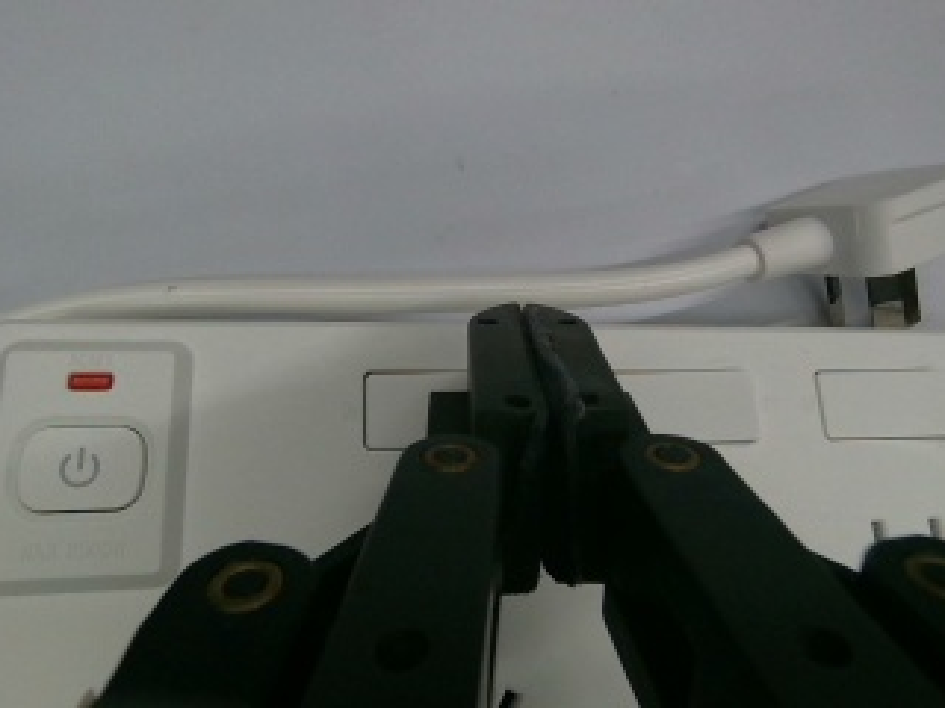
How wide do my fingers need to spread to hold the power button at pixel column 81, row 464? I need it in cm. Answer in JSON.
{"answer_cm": 1.8}
